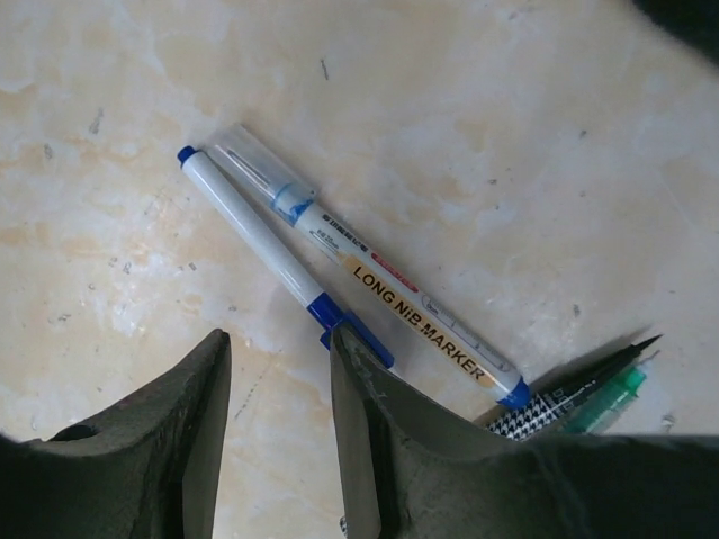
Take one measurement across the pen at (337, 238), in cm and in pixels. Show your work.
Real span ≈ 13.4 cm
Endpoints: (217, 134), (526, 402)
Apparent span = √((526 − 217)² + (402 − 134)²) = 409 px
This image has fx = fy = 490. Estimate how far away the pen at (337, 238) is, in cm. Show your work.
Distance from the camera = focal length × real span / apparent span = 490 × 13.4 / 409 = 16.1 cm
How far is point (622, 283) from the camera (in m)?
0.148
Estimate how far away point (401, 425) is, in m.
0.078
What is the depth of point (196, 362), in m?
0.112
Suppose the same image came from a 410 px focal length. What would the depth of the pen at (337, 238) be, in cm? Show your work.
Distance from the camera = focal length × real span / apparent span = 410 × 13.4 / 409 = 13.4 cm
